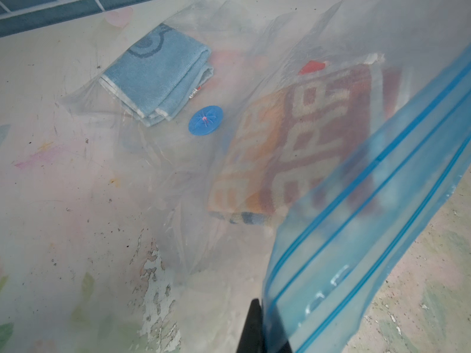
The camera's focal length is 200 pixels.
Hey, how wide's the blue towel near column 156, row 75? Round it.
I'd put it at 14 cm.
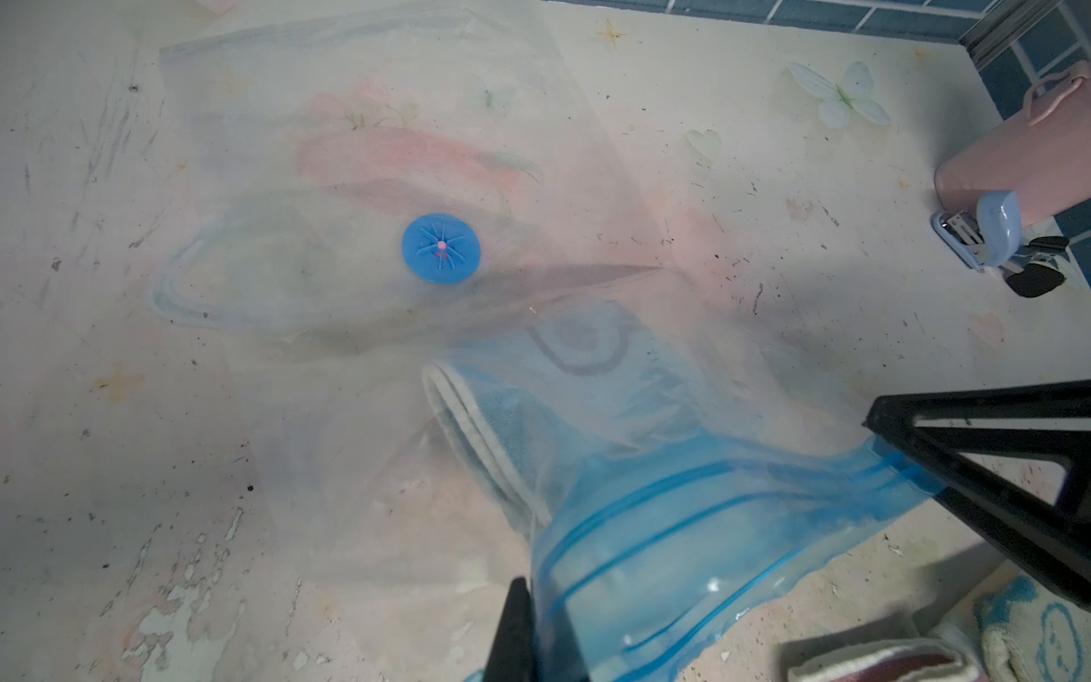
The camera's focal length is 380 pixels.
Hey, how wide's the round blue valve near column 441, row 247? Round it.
I'd put it at 5 cm.
